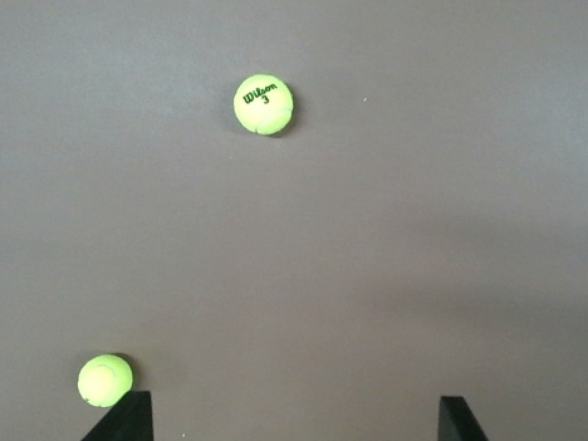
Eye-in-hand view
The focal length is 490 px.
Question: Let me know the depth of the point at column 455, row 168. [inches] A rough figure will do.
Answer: 24

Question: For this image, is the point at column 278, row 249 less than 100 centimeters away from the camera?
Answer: Yes

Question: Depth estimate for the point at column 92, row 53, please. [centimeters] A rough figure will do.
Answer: 62

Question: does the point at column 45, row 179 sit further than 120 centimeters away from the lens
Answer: No

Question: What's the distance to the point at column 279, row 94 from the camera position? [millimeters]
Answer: 565

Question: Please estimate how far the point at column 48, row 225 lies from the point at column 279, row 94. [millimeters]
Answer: 357

